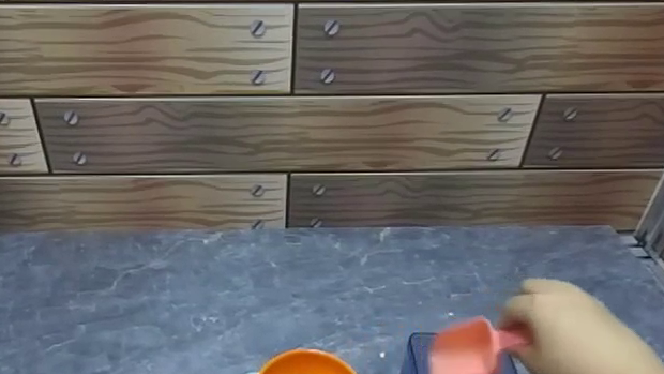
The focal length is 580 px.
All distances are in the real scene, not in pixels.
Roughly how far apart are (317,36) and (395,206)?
312 millimetres

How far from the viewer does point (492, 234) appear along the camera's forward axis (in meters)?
0.966

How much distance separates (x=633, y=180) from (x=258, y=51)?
2.079 feet

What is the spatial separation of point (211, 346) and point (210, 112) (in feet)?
1.049

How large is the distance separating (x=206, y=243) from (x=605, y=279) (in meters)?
0.593

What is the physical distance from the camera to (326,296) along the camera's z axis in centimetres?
81.7

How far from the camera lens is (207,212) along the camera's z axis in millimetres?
907

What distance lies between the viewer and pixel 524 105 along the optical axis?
86.8cm

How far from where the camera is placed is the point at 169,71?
763 millimetres

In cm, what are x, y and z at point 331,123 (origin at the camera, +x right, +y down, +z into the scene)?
(-0.2, -8.9, 83.7)

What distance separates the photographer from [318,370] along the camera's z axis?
0.621m

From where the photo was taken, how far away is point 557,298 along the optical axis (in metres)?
0.458

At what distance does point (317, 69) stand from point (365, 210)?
0.257 m

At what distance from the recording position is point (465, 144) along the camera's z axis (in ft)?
2.920

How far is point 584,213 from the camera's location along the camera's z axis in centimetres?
101.5

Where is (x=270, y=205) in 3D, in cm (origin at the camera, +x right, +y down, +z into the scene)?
(-9.8, 3.0, 91.2)

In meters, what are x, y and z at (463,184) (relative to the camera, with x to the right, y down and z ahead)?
(0.201, -0.003, 0.935)

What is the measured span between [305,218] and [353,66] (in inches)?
10.25
